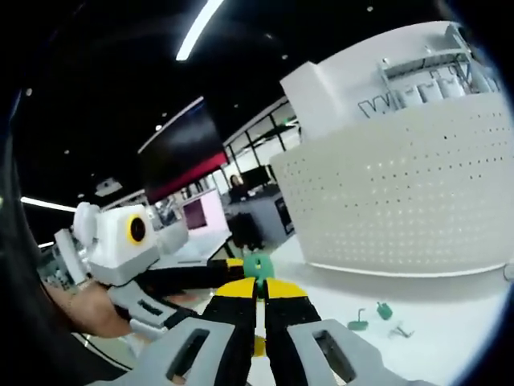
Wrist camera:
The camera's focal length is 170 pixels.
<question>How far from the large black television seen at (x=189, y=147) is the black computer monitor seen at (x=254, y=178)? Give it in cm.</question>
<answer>245.0 cm</answer>
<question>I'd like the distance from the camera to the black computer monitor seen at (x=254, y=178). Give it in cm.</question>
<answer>312.6 cm</answer>
